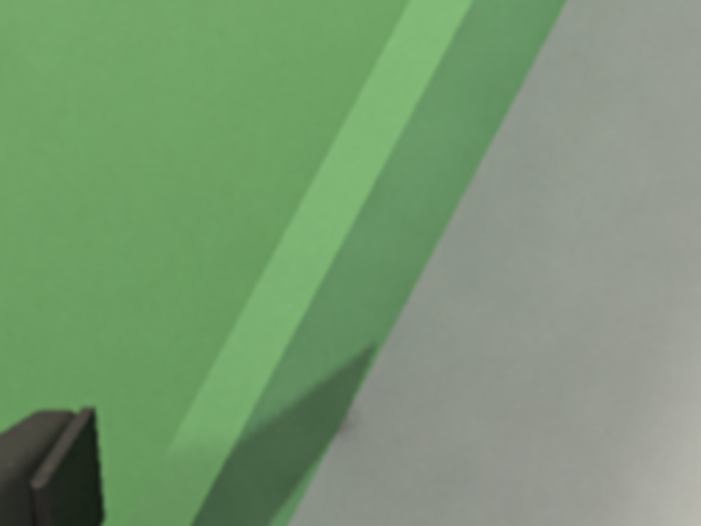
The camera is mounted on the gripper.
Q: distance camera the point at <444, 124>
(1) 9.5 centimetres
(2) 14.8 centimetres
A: 2
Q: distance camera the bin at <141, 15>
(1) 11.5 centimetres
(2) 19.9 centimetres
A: 2
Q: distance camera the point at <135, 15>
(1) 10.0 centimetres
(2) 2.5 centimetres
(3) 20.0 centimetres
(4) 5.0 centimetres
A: 3
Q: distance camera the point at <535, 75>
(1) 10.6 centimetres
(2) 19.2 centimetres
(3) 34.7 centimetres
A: 2
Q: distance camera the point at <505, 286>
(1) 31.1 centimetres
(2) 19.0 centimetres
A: 2
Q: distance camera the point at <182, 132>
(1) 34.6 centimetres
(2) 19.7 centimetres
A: 2
